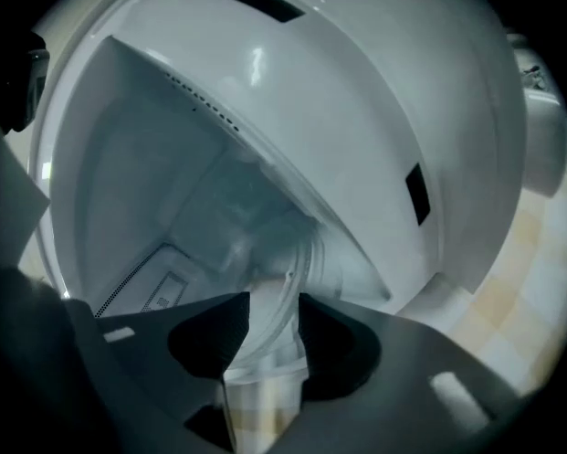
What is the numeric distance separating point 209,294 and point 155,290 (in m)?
0.12

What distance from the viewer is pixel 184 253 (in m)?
0.30

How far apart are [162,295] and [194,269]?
4.06 inches

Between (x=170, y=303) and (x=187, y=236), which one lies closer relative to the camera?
(x=170, y=303)

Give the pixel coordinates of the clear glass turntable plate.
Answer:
[285, 270]

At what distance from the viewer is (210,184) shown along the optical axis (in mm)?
243

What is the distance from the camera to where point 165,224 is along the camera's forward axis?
238 millimetres

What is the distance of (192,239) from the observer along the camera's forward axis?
11.51 inches

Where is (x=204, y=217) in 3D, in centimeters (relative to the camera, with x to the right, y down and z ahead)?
(-17.5, -2.0, 27.7)

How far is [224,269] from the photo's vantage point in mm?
338

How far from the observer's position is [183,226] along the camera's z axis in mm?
271

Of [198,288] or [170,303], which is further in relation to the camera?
[198,288]

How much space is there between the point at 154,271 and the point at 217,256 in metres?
0.15

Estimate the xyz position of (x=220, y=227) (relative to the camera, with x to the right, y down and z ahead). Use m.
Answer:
(-0.145, 0.000, 0.299)

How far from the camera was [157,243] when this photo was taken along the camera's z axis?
239 millimetres

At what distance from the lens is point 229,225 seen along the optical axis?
0.30m

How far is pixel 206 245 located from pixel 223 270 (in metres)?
0.08
